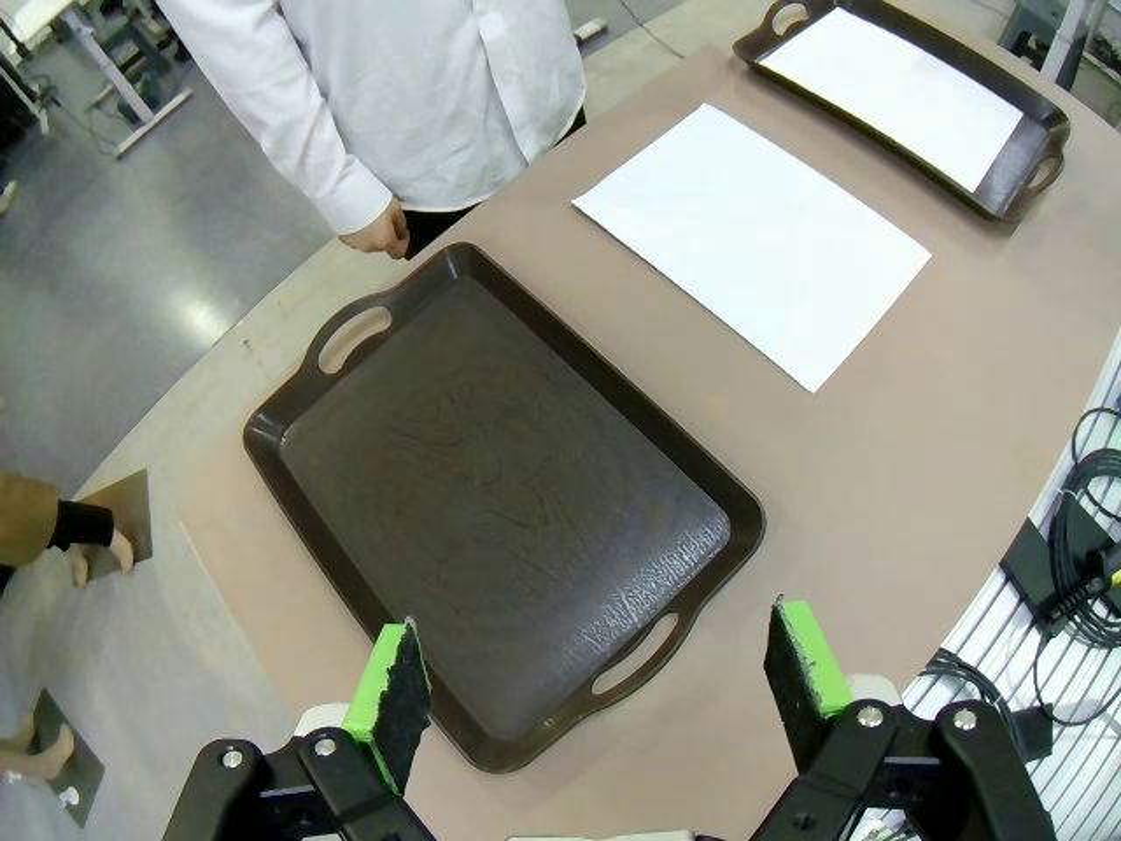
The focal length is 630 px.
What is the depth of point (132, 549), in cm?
151.5
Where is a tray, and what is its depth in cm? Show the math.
Pixel: (477, 480)
Endpoints: (367, 630), (612, 367)
Size in pixels = √((612 − 367)² + (630 − 367)²) = 359 px
Physical size ≈ 29.1 cm
Distance from the camera = focal length × physical size / size in pixels = 630 × 29.1 / 359 = 51.1 cm
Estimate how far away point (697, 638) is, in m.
0.46
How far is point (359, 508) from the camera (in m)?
0.53
